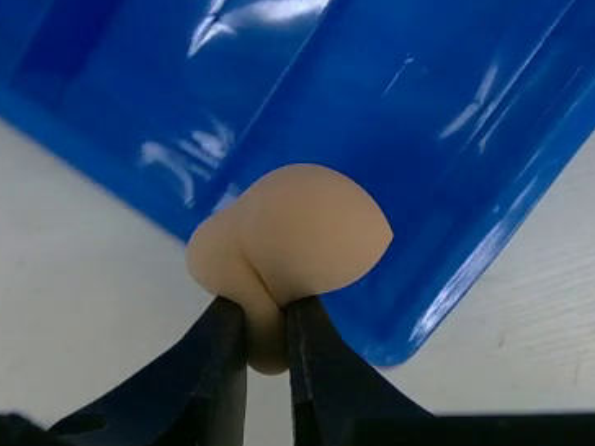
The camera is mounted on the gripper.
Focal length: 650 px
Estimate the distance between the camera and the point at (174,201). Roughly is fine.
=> Around 212mm.
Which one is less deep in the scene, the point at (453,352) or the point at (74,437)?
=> The point at (74,437).
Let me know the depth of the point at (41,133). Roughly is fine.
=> Around 208mm.
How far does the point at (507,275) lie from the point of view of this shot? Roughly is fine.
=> Around 297mm.
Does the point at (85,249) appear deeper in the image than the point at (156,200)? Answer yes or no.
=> Yes.
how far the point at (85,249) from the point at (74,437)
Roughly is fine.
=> Around 254mm.
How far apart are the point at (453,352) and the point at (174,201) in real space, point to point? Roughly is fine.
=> Around 163mm.
